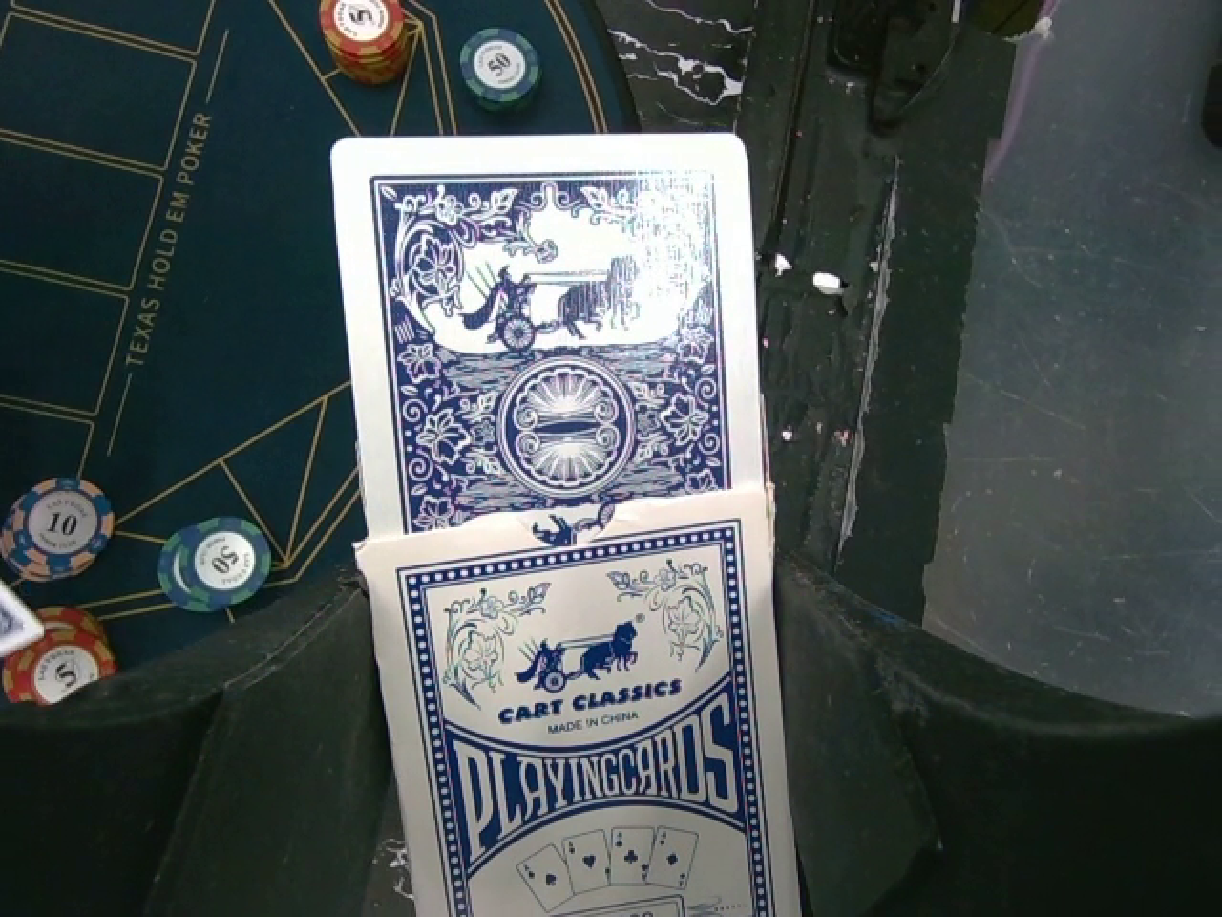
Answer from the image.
### narrower than 3.5 centimetres, the card located at (548, 291)?
nope

### From where this photo was taken, how far away is the card located at (548, 291)? A rough figure will do. Spell it out.
eleven centimetres

